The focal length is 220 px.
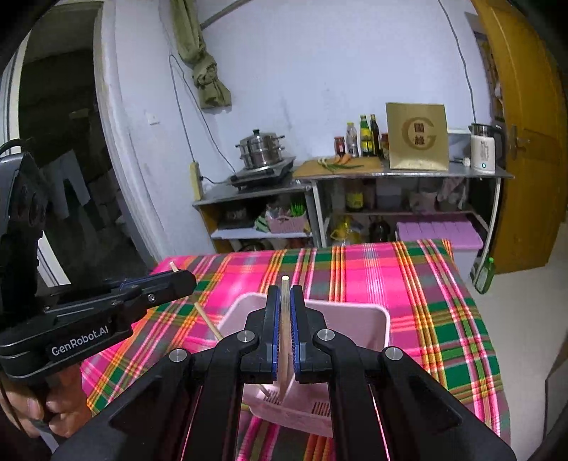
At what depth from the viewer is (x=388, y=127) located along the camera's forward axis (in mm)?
787

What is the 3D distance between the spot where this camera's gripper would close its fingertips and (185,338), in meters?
0.319

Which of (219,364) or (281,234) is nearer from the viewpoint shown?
(219,364)

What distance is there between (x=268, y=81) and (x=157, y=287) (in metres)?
1.507

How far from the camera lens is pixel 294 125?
4.279 ft

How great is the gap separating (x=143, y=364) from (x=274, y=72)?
1583 millimetres

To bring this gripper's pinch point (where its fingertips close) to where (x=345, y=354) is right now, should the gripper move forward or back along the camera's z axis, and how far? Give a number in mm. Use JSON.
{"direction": "back", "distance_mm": 60}

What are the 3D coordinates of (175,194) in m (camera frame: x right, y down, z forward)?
(-0.609, -0.247, 1.127)

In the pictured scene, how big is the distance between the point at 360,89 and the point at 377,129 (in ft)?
0.916

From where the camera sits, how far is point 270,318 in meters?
0.090

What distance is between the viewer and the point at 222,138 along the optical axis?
1.484 m

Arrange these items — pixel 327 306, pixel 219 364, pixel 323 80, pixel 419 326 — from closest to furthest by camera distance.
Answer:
pixel 219 364 < pixel 327 306 < pixel 419 326 < pixel 323 80

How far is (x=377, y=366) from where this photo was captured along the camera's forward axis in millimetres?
65

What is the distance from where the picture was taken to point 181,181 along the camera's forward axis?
1154mm

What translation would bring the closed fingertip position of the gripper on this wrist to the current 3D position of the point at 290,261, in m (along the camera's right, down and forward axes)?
(0.017, 0.016, 0.366)

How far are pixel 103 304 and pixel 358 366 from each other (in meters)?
0.109

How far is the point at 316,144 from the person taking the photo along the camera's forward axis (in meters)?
1.327

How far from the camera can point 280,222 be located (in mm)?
1171

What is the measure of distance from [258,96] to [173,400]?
5.202ft

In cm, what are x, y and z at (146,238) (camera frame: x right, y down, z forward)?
(-79.6, 0.5, 110.4)

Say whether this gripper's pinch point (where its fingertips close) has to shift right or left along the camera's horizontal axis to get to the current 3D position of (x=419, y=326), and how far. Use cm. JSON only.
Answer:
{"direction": "right", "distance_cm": 20.6}

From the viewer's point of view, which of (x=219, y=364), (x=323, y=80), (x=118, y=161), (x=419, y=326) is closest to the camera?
(x=219, y=364)

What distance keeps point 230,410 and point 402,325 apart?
31.5 cm

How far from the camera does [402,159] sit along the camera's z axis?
0.835 meters

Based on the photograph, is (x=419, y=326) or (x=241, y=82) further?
(x=241, y=82)

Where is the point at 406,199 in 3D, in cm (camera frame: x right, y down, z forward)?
(77.7, -24.1, 120.5)

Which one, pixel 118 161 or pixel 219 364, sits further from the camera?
pixel 118 161
